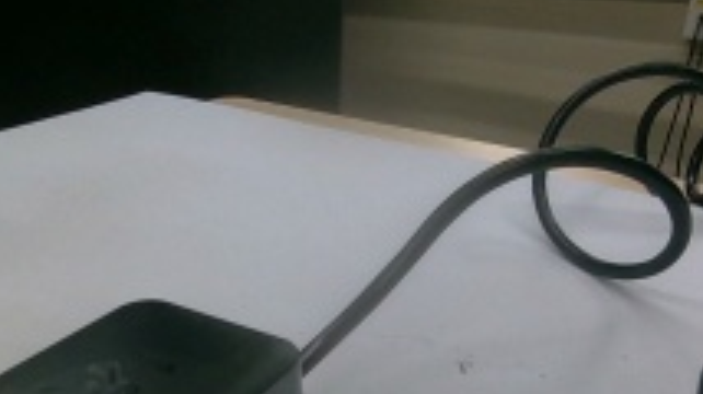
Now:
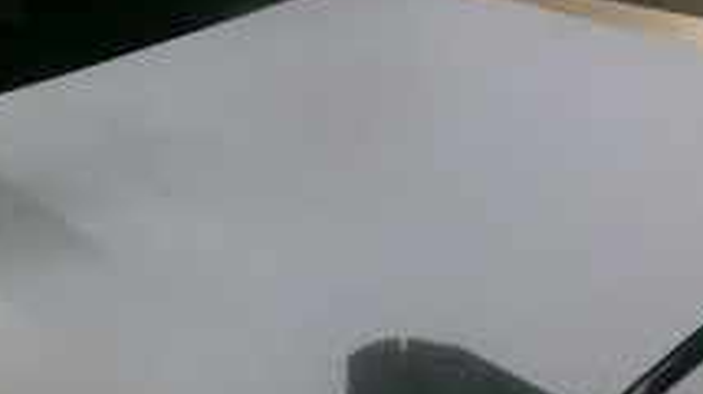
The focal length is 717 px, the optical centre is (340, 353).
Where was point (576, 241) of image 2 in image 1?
[301, 274]
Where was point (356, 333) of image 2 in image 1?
hidden
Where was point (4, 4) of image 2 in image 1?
out of view
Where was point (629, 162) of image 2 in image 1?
[346, 220]
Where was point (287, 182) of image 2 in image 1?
[64, 246]
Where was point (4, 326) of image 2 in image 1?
out of view
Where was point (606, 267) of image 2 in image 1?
[321, 289]
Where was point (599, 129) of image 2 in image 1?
[326, 200]
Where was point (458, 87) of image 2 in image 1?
[217, 174]
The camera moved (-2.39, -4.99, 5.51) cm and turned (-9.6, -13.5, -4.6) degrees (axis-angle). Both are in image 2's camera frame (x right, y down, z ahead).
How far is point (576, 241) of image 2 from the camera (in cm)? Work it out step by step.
Same point in image 1: (301, 274)
Lens distortion: small
Without the rotation = (301, 274) rotated by (9.6, 13.5, 4.6) degrees = (485, 150)
Disparity in x = 485 - 576 = -91 px
Pixels from centre = 485 - 340 = 145 px
Depth = (focal length * move right - pixels from centre * move ahead) / disparity = (717 * (-2.39) - 145 * 5.51) / (-91) = (-1713.63 - 798.95) / (-91) = -2512.58 / (-91) = 27.6 cm
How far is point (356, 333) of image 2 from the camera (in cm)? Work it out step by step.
Same point in image 1: hidden, so can't triangulate
Depth by eye: about 24.5 cm
